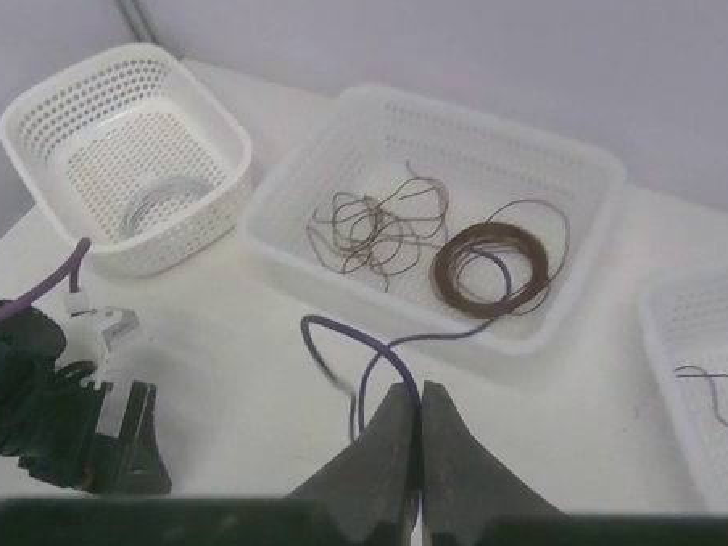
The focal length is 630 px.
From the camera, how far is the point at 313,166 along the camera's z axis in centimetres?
74.4

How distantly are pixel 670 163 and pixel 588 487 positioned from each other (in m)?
0.384

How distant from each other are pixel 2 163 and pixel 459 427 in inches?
37.85

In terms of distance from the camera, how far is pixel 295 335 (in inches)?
27.65

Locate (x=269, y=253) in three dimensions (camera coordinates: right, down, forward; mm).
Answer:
(-93, -18, 645)

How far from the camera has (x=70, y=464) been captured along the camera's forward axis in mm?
506

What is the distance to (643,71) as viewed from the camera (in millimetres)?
636

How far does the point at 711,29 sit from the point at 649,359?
0.313m

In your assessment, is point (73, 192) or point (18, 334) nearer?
point (18, 334)

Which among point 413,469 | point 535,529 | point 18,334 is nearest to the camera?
point 535,529

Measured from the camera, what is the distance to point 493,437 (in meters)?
0.597

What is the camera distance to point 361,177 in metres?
0.806

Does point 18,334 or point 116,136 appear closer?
point 18,334

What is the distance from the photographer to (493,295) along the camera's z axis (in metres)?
0.684

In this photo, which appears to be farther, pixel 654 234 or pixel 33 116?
pixel 33 116

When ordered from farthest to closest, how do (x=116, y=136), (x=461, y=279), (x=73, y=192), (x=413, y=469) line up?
(x=116, y=136), (x=73, y=192), (x=461, y=279), (x=413, y=469)

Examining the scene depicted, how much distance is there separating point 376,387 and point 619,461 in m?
0.251

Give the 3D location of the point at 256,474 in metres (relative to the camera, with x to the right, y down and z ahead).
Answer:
(-0.105, 0.199, 0.614)

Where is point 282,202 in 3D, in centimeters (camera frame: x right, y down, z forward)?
(-8.8, -7.7, 71.2)

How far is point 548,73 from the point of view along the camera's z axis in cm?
70.1

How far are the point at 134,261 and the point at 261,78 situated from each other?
37.6 cm

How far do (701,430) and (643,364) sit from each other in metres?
0.085

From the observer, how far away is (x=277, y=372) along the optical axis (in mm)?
678
